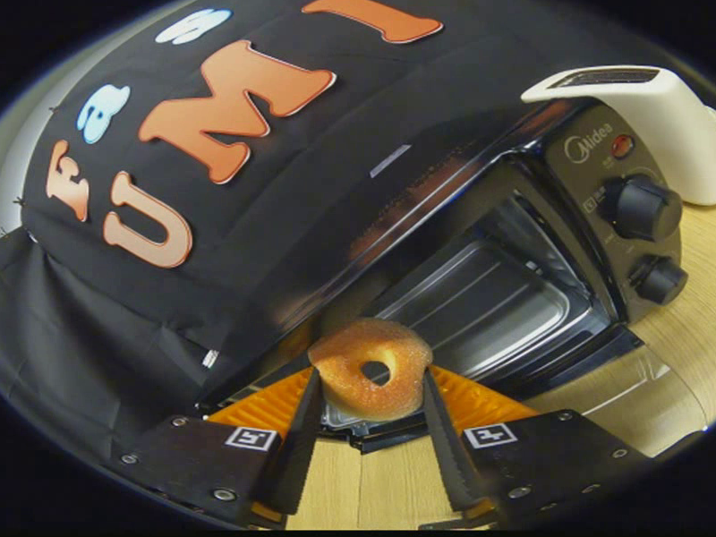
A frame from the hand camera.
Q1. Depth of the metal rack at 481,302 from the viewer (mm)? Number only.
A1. 230

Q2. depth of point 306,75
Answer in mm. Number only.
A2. 401

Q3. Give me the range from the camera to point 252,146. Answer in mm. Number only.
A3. 484

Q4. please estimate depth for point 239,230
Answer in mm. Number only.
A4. 589

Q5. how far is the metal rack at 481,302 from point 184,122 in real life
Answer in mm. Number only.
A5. 629

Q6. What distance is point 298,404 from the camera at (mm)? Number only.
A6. 103

